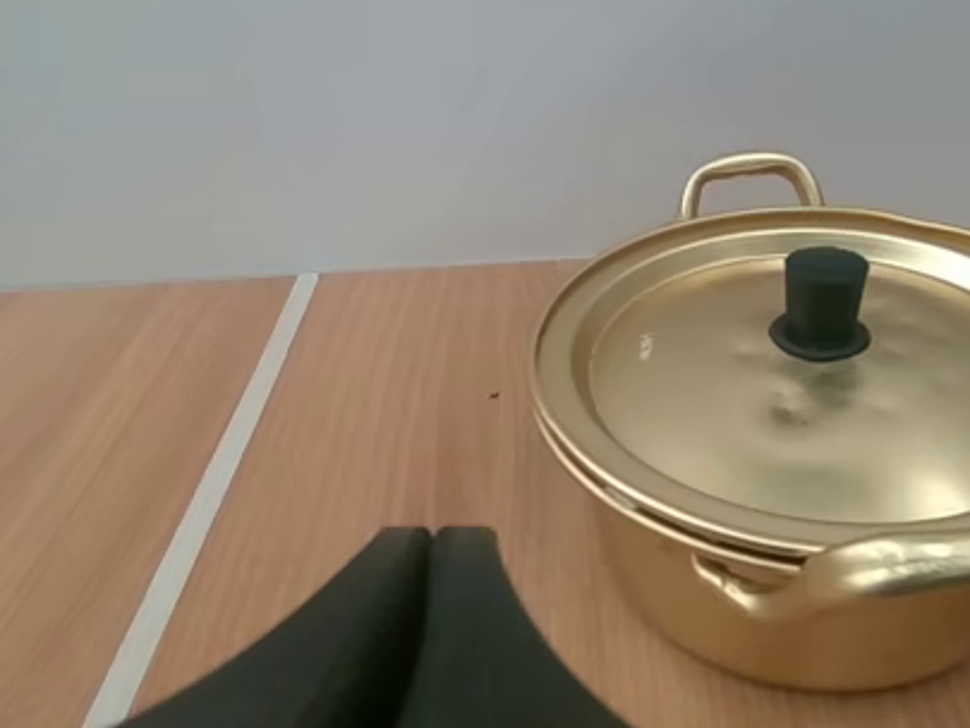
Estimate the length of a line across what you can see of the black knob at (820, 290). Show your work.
True size ≈ 3.1 cm
Endpoints: (820, 247), (820, 360)
Apparent size = 360 - 247 = 113 px
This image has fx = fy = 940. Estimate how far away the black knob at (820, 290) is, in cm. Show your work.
Distance = focal length * true size / apparent size = 940 * 3.1 / 113 = 25.8 cm
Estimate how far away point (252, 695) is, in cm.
7.3
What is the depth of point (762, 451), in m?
0.233
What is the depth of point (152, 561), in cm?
31.8
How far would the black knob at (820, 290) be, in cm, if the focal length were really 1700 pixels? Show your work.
Distance = focal length * true size / apparent size = 1700 * 3.1 / 113 = 46.6 cm
